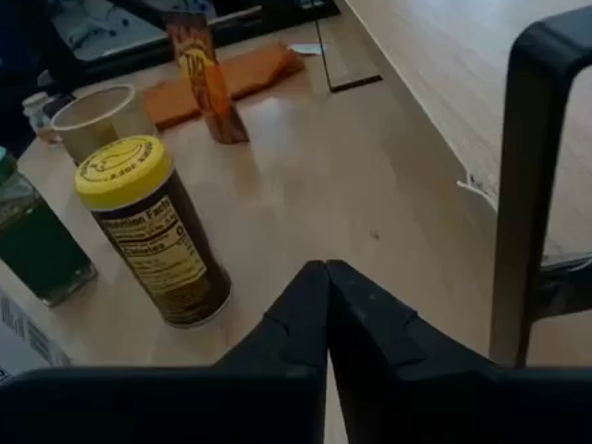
Find the distance between the shelf leg near (535, 175) and the camera. (in cm) -> 5.5 cm
L/R offset to the shelf leg near (535, 175) from the tips, in cm? -> Right: 2.1 cm
